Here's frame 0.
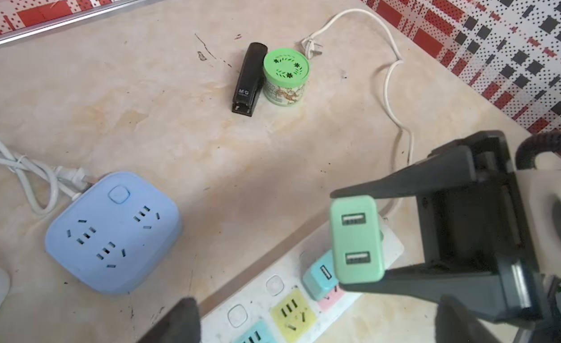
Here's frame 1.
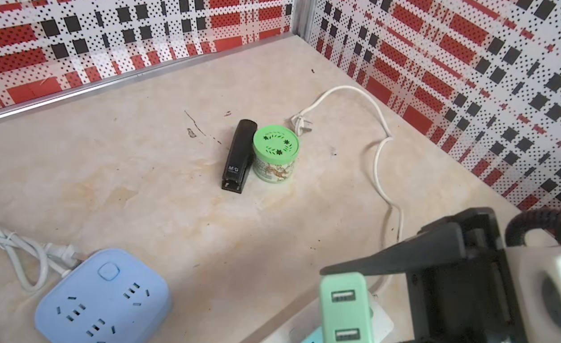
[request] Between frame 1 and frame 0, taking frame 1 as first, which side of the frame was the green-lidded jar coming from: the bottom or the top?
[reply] The bottom.
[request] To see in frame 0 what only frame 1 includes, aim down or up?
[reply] Up.
